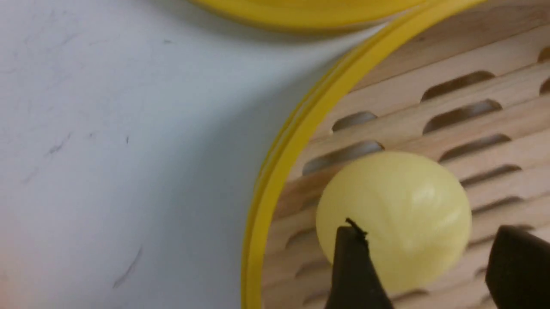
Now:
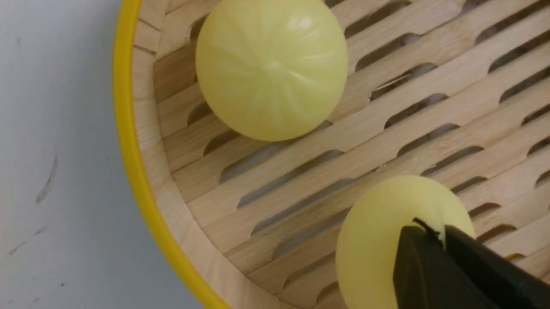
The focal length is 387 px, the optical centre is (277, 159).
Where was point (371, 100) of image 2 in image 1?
[466, 251]
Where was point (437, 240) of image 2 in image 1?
on the gripper
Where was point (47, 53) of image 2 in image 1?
[150, 148]
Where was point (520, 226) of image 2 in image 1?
out of view
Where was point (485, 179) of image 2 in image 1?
out of view
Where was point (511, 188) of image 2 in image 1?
out of view
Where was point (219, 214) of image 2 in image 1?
out of view
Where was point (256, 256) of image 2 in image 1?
out of view
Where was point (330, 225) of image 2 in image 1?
out of view
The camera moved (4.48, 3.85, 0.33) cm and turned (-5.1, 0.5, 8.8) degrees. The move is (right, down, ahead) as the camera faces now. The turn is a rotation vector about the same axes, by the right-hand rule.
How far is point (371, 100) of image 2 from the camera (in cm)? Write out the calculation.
Match in image 1: (466, 251)
Lens distortion: small
Without the rotation = (466, 251) rotated by (5.1, -0.5, -8.8) degrees = (468, 186)
Shift in x = 468 - 371 = 97 px
Pixels from centre = 468 - 277 = 191 px
Depth = (focal length * move right - pixels from centre * move ahead) / shift = (387 * 4.48 - 191 * 0.33) / 97 = (1733.76 - 63.03) / 97 = 1670.73 / 97 = 17.2 cm
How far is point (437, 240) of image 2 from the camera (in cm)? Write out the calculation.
Match in image 1: it moves with the camera, so can't triangulate
Depth: about 10.5 cm
